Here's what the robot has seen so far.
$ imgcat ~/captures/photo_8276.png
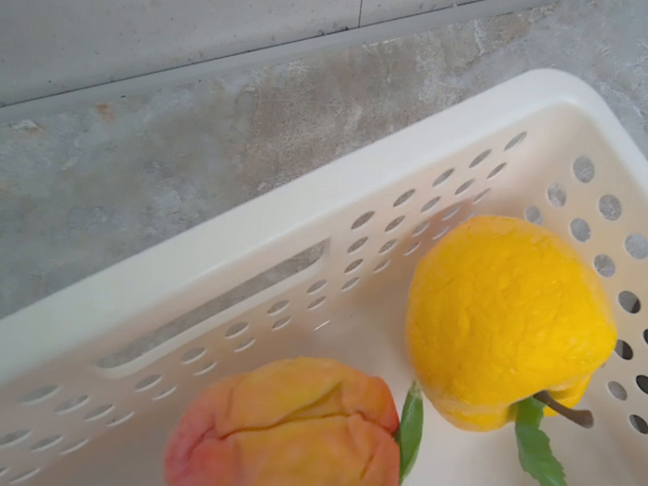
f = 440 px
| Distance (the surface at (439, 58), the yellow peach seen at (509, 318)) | 16.4 cm |
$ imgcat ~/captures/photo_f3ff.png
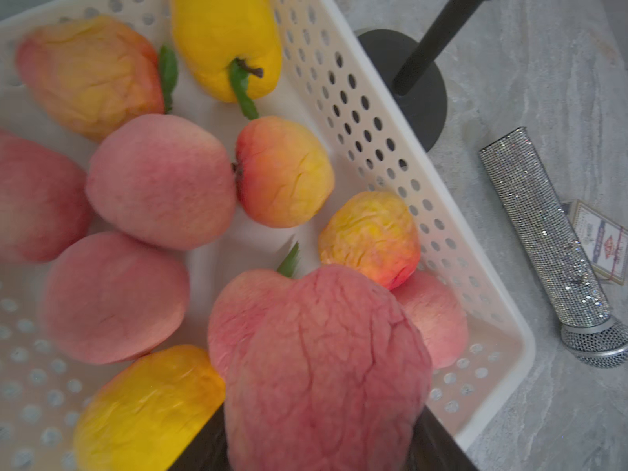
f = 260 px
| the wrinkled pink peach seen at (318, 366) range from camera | 6.3 cm |
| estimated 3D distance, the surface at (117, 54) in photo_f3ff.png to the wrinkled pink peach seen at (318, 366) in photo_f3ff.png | 18.4 cm |
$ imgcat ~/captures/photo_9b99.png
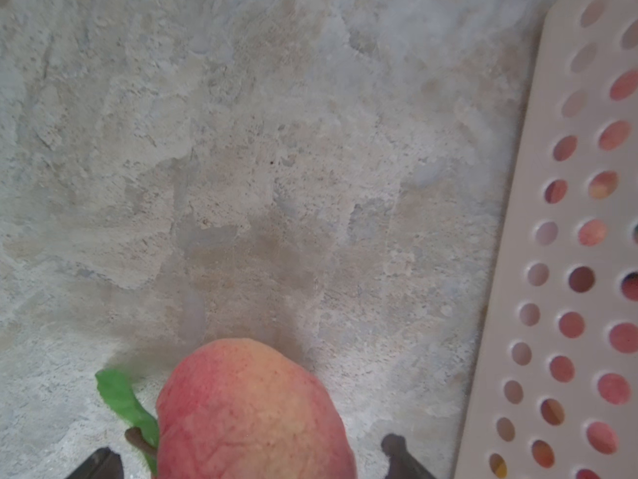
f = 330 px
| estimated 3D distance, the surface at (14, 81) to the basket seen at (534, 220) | 19.7 cm |
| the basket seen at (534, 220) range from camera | 14.6 cm |
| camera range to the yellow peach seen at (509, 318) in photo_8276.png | 10.9 cm |
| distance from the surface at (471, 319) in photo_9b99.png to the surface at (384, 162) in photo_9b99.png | 7.6 cm |
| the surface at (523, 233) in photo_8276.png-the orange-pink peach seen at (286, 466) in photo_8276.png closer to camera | the orange-pink peach seen at (286, 466) in photo_8276.png |
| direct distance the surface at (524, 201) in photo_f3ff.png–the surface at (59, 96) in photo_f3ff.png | 34.4 cm |
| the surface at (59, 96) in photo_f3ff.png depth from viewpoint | 14.6 cm |
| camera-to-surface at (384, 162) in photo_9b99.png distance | 14.6 cm |
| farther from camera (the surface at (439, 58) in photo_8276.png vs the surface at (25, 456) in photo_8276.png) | the surface at (439, 58) in photo_8276.png |
